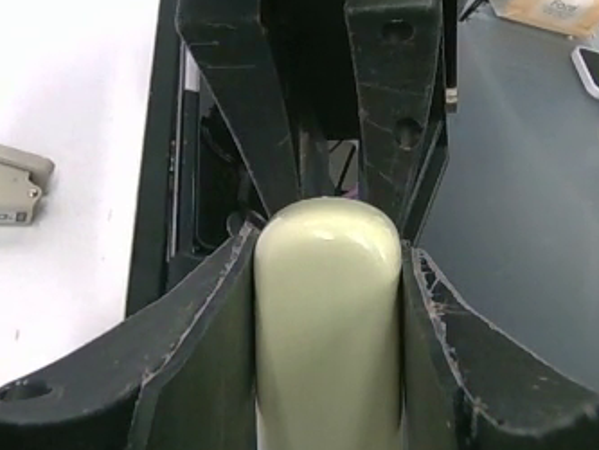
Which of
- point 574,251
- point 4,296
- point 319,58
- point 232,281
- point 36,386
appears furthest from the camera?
point 574,251

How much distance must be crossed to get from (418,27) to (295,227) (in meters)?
0.063

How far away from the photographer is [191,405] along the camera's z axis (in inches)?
3.31

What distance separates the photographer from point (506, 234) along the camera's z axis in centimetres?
60.1

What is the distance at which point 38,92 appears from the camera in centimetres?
49.5

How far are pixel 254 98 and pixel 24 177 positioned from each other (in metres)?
0.281

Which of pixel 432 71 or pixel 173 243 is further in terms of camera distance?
pixel 173 243

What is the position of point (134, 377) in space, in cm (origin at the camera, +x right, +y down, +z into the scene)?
(-1.8, 1.7, 8.2)

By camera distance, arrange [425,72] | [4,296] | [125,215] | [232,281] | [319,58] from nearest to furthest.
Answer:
[232,281] → [425,72] → [319,58] → [4,296] → [125,215]

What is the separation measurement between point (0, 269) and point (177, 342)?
1.183ft

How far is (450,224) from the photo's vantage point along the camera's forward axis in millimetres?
580

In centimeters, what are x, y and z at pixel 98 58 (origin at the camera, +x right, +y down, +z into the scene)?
(-14.9, -12.5, 53.2)

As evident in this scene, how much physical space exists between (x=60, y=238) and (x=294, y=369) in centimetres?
34.3

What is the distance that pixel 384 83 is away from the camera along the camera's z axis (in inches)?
6.98

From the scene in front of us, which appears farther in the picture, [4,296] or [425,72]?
[4,296]

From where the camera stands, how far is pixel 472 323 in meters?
0.099

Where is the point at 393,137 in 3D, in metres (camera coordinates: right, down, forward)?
(0.025, -0.024, 0.188)

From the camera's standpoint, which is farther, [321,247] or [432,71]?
[432,71]

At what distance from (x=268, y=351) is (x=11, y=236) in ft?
1.122

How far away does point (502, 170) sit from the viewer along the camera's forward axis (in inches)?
25.41

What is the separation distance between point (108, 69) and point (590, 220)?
452mm

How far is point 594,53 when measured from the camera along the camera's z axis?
2.651 ft

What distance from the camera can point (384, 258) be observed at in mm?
128
